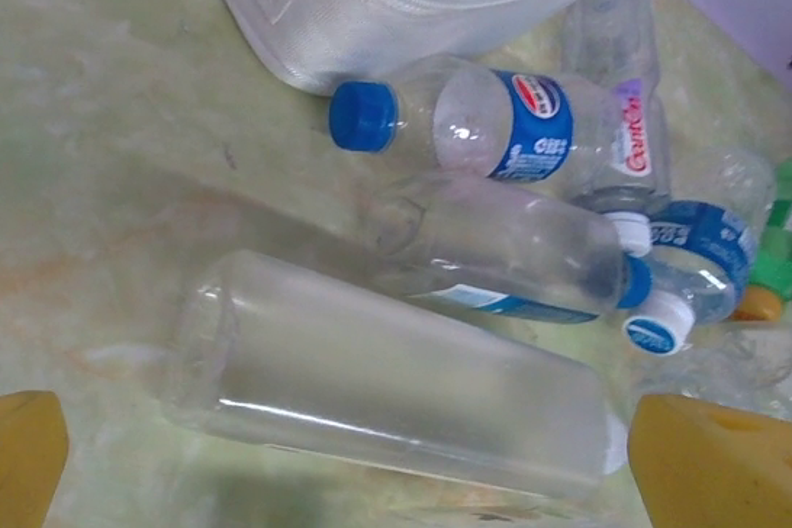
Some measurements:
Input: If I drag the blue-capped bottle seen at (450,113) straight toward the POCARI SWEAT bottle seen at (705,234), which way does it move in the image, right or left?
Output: Right
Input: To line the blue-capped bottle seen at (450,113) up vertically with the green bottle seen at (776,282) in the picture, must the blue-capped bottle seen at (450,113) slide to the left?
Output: No
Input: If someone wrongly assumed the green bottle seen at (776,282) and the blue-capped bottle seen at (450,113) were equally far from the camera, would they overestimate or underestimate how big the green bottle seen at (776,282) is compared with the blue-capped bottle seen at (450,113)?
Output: Underestimate
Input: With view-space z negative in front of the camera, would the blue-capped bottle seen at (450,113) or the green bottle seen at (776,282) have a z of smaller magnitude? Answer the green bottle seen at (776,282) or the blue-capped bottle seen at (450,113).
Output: The blue-capped bottle
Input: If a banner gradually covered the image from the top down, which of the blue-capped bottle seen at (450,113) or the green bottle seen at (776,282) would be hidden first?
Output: The blue-capped bottle
